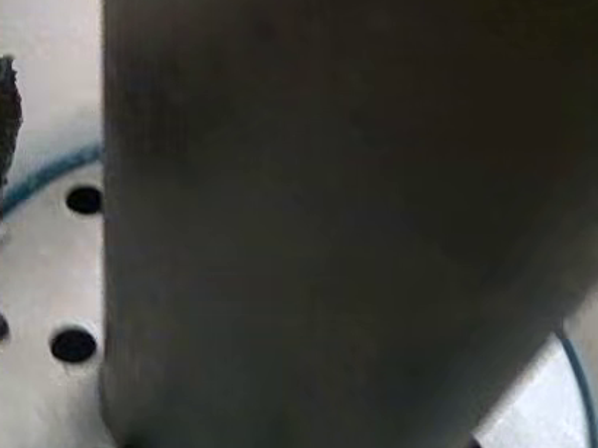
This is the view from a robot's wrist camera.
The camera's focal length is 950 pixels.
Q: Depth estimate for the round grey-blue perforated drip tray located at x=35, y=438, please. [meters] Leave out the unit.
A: 0.153
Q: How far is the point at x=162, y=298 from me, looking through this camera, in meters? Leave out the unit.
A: 0.109
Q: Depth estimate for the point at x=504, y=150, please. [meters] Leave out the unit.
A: 0.078
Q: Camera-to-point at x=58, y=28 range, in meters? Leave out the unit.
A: 0.175
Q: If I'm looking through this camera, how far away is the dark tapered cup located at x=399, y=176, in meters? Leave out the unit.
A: 0.081
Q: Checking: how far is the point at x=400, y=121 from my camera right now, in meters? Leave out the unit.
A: 0.076
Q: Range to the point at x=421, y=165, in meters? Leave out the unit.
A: 0.079
